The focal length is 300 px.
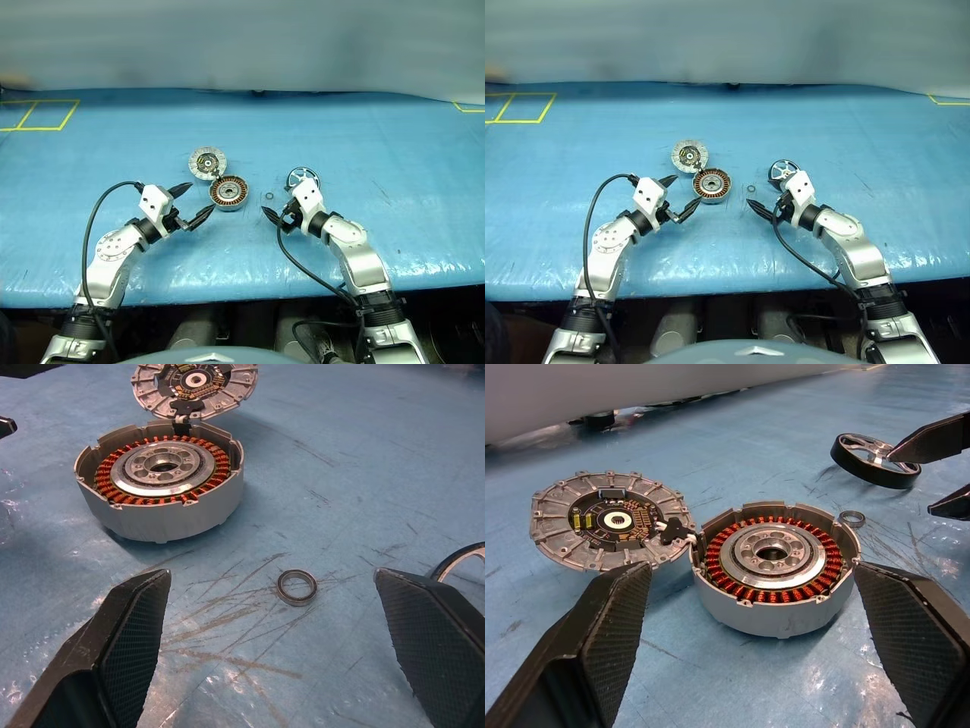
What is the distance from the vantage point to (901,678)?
78mm

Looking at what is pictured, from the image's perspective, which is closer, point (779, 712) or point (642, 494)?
point (779, 712)

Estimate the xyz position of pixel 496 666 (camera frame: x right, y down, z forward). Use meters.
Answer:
(-0.111, 0.057, 0.142)

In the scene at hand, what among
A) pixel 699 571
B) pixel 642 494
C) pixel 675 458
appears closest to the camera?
pixel 699 571

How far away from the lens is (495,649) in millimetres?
148

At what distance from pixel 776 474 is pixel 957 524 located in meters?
0.164

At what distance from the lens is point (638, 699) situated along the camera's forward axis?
0.135 metres

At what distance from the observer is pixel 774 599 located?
145 mm

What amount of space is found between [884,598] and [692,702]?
9.4 centimetres

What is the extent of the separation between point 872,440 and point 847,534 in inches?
7.27

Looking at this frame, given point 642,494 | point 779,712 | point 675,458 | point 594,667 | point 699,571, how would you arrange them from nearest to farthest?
point 594,667 < point 779,712 < point 699,571 < point 642,494 < point 675,458

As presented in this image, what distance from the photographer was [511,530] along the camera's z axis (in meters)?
0.244

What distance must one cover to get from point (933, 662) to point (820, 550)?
0.104m

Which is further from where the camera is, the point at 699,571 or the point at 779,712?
the point at 699,571

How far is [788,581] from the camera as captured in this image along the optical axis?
151 millimetres

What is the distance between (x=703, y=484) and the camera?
304 millimetres

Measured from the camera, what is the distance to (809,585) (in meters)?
0.151

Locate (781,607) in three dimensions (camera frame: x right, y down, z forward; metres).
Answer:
(0.025, 0.028, 0.137)

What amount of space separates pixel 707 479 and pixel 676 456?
0.086 m

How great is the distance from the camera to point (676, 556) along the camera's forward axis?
6.56 inches

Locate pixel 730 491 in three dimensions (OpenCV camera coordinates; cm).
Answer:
(0.2, -5.4, 29.0)

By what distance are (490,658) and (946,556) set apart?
0.270 m
